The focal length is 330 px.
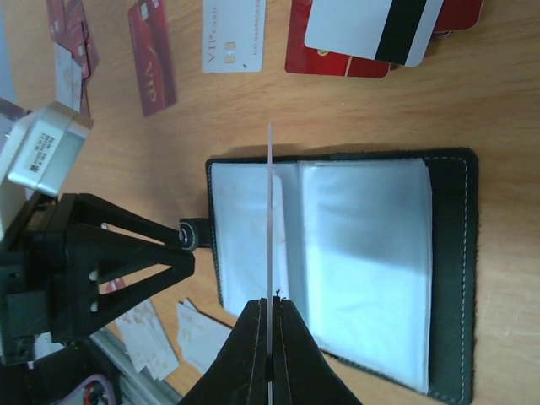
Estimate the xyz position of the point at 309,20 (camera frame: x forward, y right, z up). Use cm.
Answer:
(14.6, 1.8, 8.0)

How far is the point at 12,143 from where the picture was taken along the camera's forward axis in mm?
157

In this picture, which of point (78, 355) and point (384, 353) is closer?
point (384, 353)

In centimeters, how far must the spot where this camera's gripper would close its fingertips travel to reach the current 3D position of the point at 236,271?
10.5

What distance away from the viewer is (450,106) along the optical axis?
12.0 centimetres

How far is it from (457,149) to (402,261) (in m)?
0.048

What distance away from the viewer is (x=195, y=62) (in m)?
0.217

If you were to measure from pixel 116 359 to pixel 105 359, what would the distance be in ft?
0.088

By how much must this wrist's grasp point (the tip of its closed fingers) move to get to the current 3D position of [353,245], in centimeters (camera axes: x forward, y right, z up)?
(5.3, 3.8, 1.3)

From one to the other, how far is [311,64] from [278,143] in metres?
0.045

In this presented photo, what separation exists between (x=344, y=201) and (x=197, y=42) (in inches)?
5.70

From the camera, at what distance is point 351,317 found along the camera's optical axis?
0.155m

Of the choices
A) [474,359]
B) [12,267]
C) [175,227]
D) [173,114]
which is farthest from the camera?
[175,227]

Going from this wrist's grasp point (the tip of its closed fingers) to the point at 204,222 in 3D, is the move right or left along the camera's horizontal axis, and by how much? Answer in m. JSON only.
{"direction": "left", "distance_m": 0.042}

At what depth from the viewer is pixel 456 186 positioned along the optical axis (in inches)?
4.75

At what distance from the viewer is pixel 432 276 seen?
0.428 feet

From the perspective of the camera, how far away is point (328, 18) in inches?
5.50

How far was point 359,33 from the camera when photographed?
132 mm

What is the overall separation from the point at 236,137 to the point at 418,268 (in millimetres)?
124

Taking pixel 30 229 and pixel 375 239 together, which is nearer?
pixel 375 239

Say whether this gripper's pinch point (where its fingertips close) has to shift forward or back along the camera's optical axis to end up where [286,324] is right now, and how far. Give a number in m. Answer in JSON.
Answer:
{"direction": "back", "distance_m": 0.019}

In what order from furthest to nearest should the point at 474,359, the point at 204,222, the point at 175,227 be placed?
1. the point at 175,227
2. the point at 204,222
3. the point at 474,359

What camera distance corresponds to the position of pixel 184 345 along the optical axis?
0.287 meters

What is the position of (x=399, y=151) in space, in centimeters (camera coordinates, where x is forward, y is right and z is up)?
(13.5, 5.4, 2.0)

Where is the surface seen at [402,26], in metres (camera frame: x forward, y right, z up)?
(0.120, 0.049, 0.064)

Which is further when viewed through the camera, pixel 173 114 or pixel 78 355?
pixel 78 355

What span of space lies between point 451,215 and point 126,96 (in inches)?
10.75
